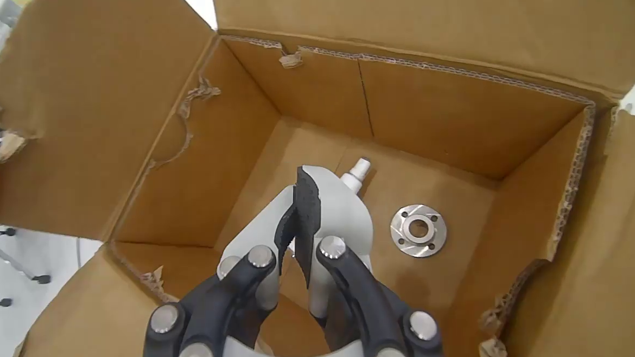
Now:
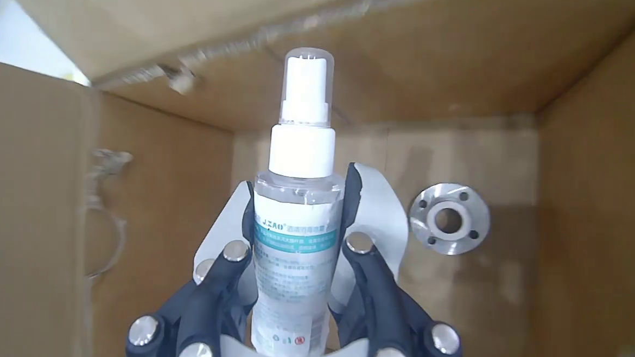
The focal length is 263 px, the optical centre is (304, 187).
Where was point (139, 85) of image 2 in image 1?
[253, 49]
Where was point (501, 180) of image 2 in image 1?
[462, 216]
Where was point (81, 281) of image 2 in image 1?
[147, 160]
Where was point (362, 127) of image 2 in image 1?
[381, 146]
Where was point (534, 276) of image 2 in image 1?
[463, 289]
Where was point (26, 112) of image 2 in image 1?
[175, 29]
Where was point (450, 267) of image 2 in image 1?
[406, 265]
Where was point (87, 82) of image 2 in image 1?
[215, 28]
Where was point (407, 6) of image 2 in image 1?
[444, 74]
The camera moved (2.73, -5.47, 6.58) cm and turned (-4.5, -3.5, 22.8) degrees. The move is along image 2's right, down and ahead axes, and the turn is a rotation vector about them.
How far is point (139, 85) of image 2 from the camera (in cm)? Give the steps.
Same point in image 1: (253, 49)
Lens distortion: small
Corrected for the turn = (253, 49) rotated by (4.5, 3.5, -22.8) degrees = (213, 53)
Shift in x = 213 − 139 = 74 px
Pixels from centre = 213 − 304 = -91 px
Depth = (focal length × move right − pixels from centre × move ahead) / shift = (263 × 2.73 − (-91) × 6.58) / 74 = (717.99 − (-598.78)) / 74 = 1316.77 / 74 = 17.8 cm
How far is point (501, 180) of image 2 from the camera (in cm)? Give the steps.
Same point in image 1: (462, 216)
Lens distortion: too large to triangulate
Depth by eye ≈ 19.1 cm
